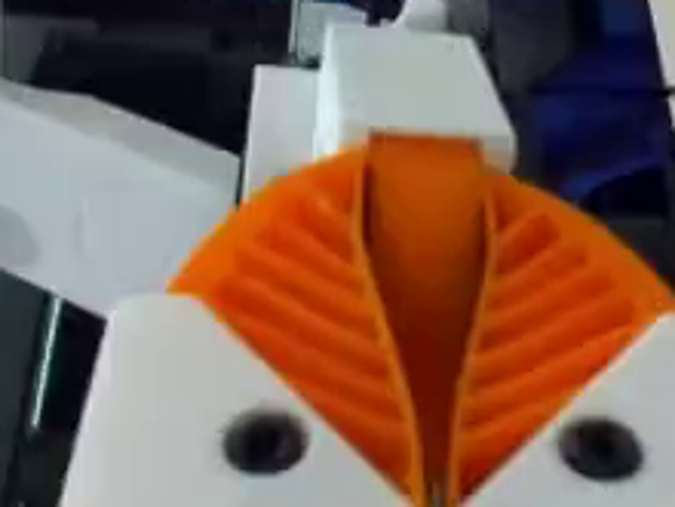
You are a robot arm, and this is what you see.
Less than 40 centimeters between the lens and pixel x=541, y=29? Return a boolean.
False
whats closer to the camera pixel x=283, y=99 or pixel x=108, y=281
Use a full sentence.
When pixel x=283, y=99 and pixel x=108, y=281 are compared by distance to the camera, the closer is pixel x=283, y=99.
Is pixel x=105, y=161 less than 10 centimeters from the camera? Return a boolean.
False
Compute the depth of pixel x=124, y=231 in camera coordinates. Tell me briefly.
The range from the camera to pixel x=124, y=231 is 31.1 centimeters.
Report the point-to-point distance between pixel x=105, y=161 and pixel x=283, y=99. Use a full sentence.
The real-world distance between pixel x=105, y=161 and pixel x=283, y=99 is approximately 6.8 centimeters.
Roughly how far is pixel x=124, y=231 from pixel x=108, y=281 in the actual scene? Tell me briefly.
Straight-line distance, pixel x=124, y=231 to pixel x=108, y=281: 1.6 centimeters.
